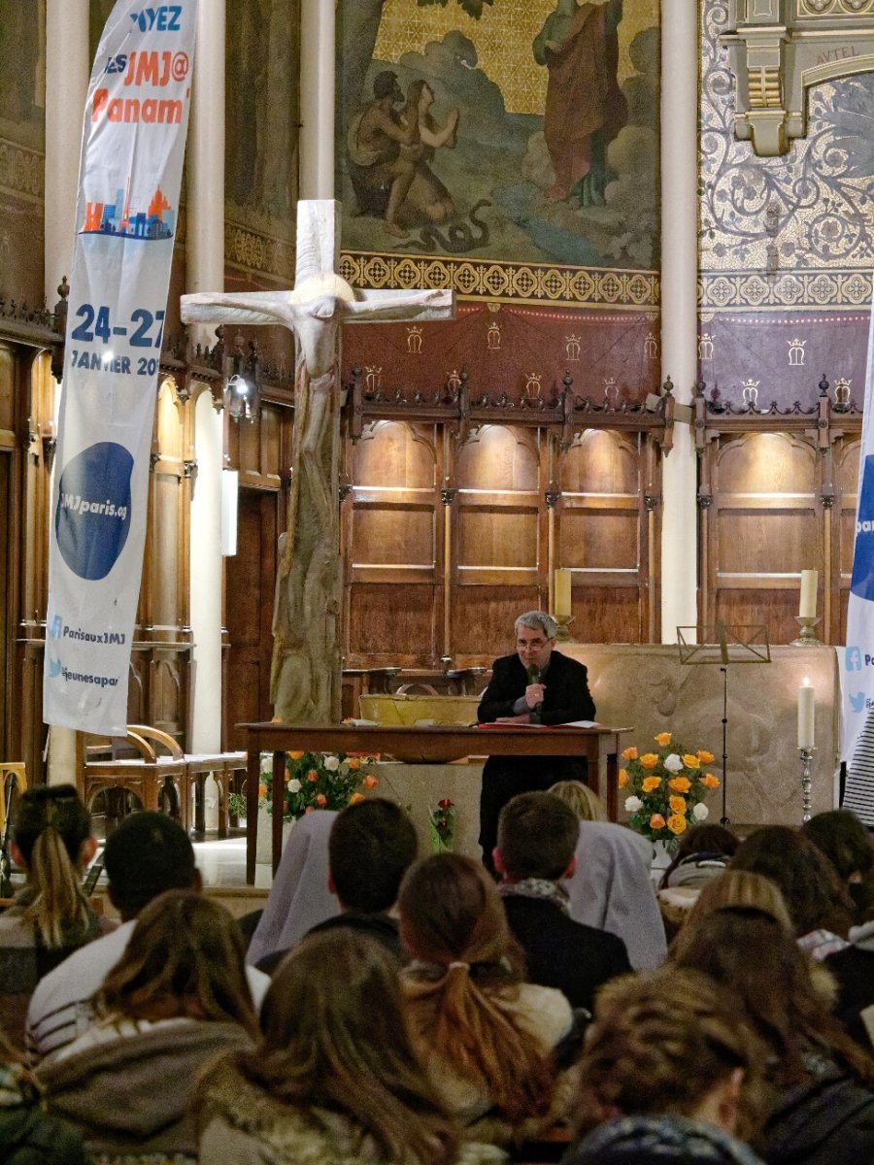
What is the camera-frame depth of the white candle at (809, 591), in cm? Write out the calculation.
Edge pixels: (809, 569), (807, 618)
Physical size across the line of sight ≈ 33.5 cm
Apparent size = √((809 − 807)² + (618 − 569)²) = 49 px
Focal length ≈ 3300 px
Depth = focal length × physical size ÷ apparent size = 3300 × 33.5 ÷ 49 = 2256.1 cm
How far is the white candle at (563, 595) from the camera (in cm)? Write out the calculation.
Edge pixels: (562, 568), (562, 622)
Physical size across the line of sight ≈ 37.8 cm
Apparent size = 622 − 568 = 54 px
Depth = focal length × physical size ÷ apparent size = 3300 × 37.8 ÷ 54 = 2310.0 cm
